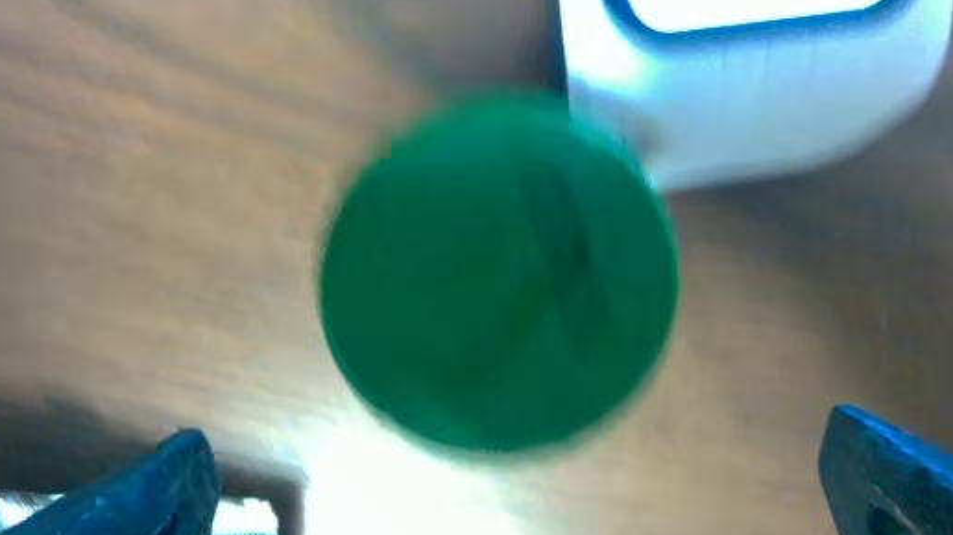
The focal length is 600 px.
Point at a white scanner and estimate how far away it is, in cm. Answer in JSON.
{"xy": [752, 89], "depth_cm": 13.0}
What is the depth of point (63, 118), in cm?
19.0
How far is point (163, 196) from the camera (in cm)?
18.9
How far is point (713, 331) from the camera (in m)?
0.190
